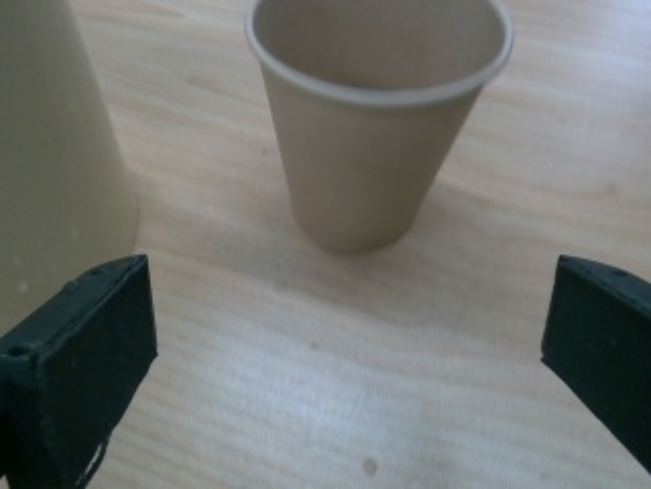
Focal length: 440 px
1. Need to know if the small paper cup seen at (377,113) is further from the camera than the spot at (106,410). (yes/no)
Yes.
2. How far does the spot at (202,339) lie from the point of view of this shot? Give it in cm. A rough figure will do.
Approx. 16 cm.
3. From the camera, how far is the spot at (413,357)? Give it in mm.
Approx. 155 mm.
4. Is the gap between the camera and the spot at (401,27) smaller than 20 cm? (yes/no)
Yes.
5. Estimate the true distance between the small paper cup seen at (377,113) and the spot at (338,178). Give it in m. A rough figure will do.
Approx. 0.03 m.
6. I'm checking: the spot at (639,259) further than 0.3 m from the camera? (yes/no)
No.
